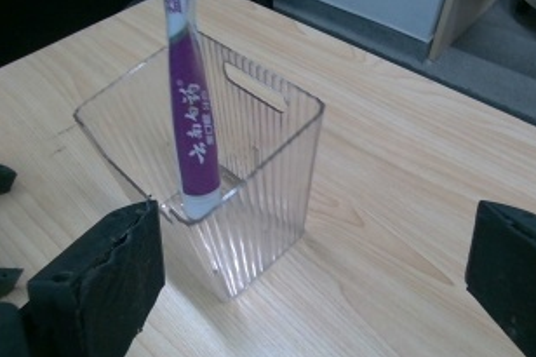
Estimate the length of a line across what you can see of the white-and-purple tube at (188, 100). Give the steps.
Actual size ~ 2.3 cm
Edge pixels: (172, 103), (210, 98)
Size in pixels = sqrt((210 - 172)**2 + (103 - 98)**2) = 38 px
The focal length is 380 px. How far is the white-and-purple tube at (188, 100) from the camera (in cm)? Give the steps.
Depth = focal length * actual size / size in pixels = 380 * 2.3 / 38 = 23.0 cm
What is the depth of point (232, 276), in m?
0.226
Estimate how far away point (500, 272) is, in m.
0.083
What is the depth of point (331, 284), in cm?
25.3
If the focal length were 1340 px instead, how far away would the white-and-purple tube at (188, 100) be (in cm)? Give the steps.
Depth = focal length * actual size / size in pixels = 1340 * 2.3 / 38 = 81.1 cm
